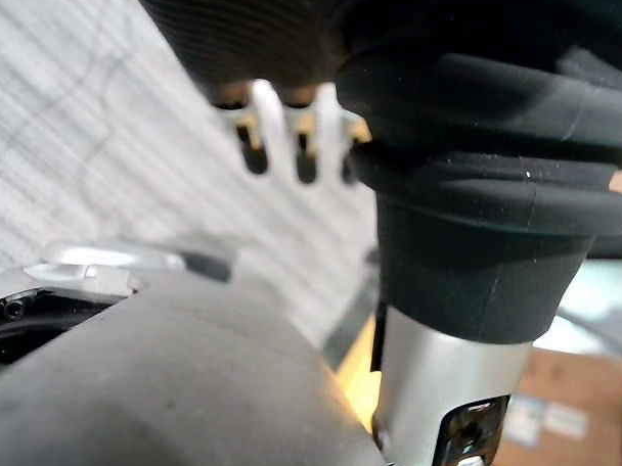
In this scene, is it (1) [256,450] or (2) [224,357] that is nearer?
(1) [256,450]

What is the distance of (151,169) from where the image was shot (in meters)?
0.55

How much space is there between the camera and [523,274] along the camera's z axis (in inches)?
3.26

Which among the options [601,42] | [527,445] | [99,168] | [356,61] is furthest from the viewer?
[99,168]

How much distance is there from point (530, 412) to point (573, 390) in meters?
0.06

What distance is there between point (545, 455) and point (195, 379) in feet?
1.63

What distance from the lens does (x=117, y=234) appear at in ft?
1.70

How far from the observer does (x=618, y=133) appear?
7.2cm

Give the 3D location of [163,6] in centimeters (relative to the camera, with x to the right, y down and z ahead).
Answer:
(-4.9, -7.5, 10.4)

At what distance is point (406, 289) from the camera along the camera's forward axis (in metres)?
0.10

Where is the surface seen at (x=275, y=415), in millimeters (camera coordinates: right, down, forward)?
(-12, 64, 105)

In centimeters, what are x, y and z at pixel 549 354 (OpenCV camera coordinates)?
(37.0, 18.8, 46.4)

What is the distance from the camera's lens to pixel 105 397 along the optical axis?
0.317ft

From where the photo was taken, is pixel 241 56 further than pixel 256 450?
Yes

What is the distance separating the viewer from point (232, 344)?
14.2 cm

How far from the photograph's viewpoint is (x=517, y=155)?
0.07m

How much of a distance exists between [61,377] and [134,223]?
487mm

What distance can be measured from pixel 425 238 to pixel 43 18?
0.69 metres

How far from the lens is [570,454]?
36.6cm

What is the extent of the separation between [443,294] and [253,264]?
0.56 m

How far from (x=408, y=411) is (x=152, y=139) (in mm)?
590

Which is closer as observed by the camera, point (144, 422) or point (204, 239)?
point (144, 422)

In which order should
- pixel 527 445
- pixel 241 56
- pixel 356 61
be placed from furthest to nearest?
pixel 527 445, pixel 241 56, pixel 356 61
